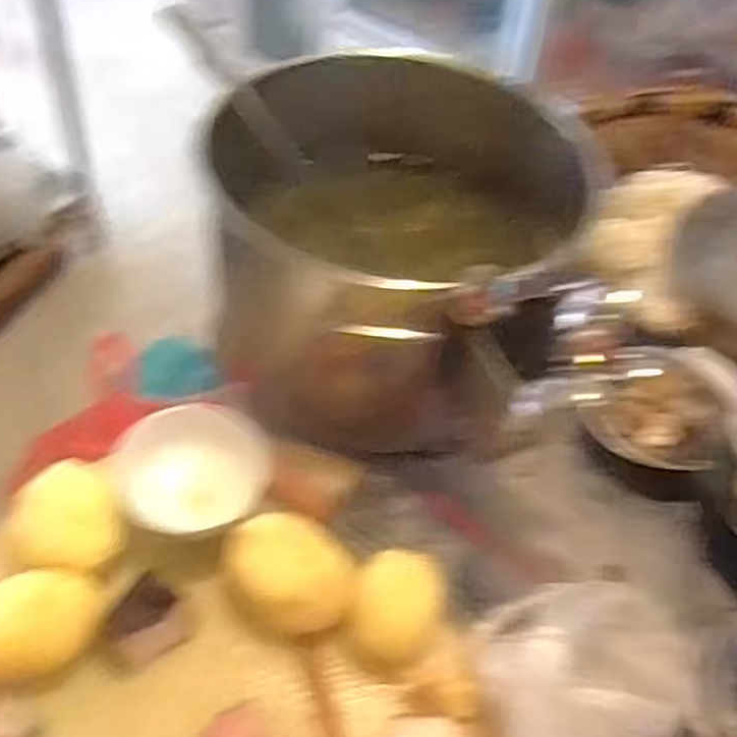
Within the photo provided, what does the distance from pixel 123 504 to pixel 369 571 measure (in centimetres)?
19.1

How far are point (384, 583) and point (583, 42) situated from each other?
1726 millimetres

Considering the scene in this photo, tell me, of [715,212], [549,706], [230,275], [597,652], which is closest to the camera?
[549,706]

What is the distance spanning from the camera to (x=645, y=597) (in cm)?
65.2

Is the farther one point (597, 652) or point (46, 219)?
point (46, 219)

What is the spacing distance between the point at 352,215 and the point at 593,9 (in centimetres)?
140.4

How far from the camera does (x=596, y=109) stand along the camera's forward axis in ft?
3.742

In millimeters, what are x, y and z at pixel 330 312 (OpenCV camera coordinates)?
(-31, -44, 645)

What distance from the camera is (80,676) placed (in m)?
0.520

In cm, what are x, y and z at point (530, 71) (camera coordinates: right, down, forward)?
(39.5, -71.9, 203.2)

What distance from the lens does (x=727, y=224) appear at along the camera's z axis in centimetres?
97.6

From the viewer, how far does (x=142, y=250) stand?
216.9 centimetres

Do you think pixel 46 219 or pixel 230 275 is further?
pixel 46 219

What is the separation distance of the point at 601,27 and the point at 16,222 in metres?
1.441

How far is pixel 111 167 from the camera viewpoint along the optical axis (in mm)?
2357

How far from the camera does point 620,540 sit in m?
0.688

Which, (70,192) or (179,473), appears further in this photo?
(70,192)

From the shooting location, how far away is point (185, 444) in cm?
60.8

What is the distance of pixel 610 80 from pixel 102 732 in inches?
73.69

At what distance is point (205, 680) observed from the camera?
0.547 metres

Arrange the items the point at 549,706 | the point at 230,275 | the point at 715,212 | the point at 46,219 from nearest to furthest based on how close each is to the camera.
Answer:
1. the point at 549,706
2. the point at 230,275
3. the point at 715,212
4. the point at 46,219

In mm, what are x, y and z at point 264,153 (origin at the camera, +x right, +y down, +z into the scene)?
(-98, -199, 759)

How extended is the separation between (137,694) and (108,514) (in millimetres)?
133
